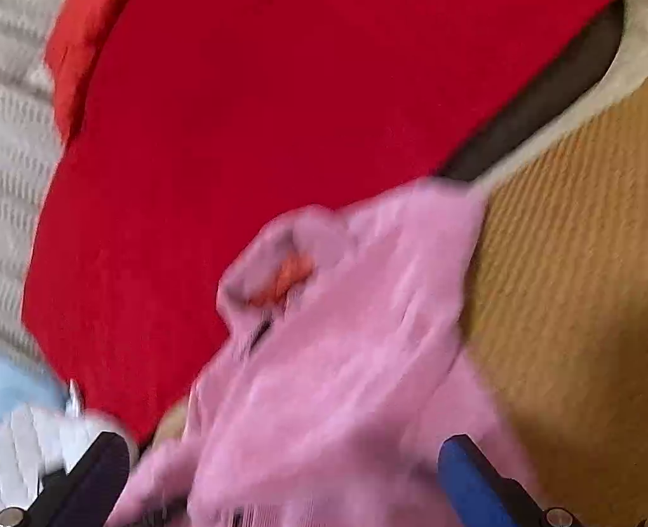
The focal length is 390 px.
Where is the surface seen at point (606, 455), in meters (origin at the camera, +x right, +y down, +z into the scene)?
(0.108, 0.064, 0.105)

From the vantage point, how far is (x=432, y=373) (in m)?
0.190

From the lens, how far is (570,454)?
0.388 ft

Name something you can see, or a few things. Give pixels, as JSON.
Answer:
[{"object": "jacket", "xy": [337, 381]}, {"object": "mat", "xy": [622, 287]}]

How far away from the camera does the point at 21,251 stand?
0.912 m

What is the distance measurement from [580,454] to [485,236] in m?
0.146

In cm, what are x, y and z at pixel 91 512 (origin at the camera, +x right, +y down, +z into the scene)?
(-5.6, 6.0, 7.0)

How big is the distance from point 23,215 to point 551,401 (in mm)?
1172

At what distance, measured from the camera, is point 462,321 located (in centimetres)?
20.8

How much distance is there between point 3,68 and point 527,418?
1155 millimetres

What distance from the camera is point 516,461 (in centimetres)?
13.3

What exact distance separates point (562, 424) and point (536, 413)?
0.048ft

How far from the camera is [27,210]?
2.758 feet

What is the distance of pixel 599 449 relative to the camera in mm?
109

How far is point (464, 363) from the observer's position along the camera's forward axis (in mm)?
188
